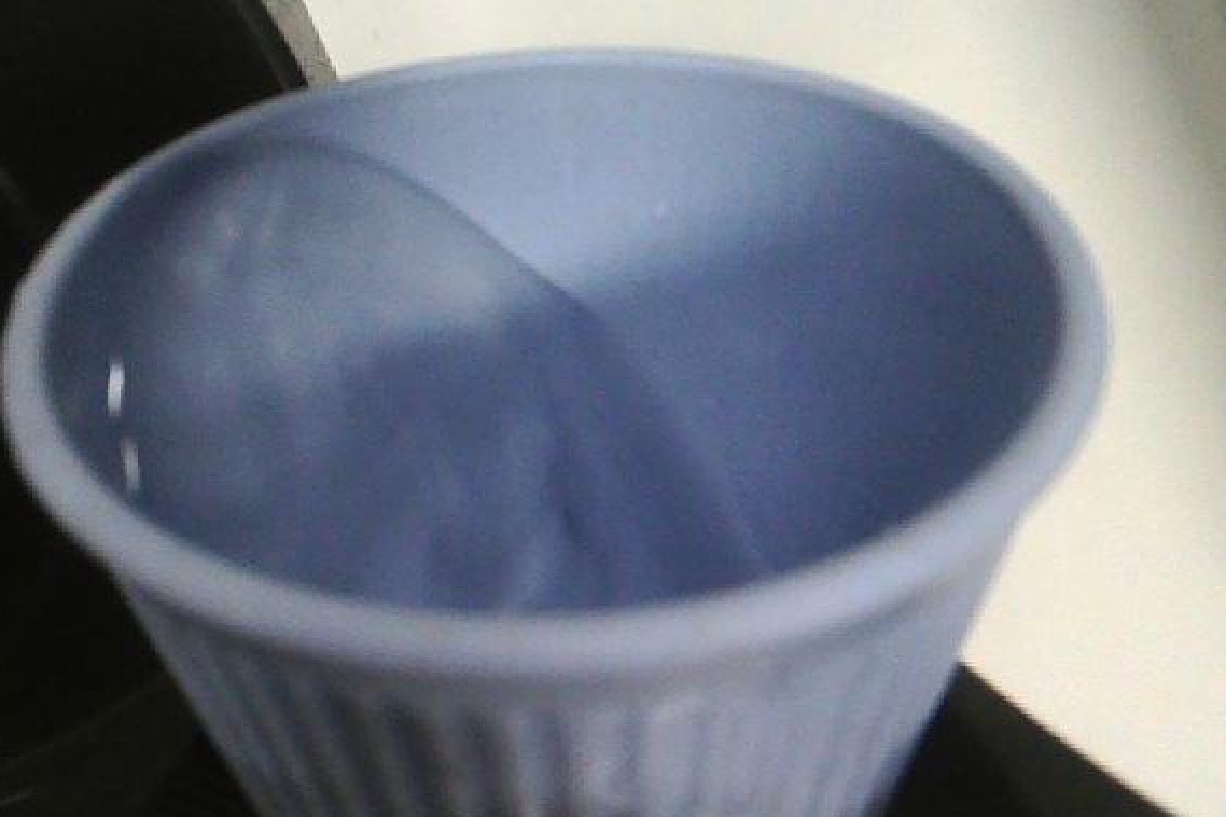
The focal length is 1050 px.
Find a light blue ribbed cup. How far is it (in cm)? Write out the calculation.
Location: (574, 729)
Opposite edges: (48, 508), (1026, 508)
Size in the image = 1026 - 48 = 978 px
Real size: about 5.8 cm
Depth = focal length * real size / size in the image = 1050 * 5.8 / 978 = 6.2 cm
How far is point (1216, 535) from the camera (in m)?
0.32
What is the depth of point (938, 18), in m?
0.32
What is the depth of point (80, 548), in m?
0.25
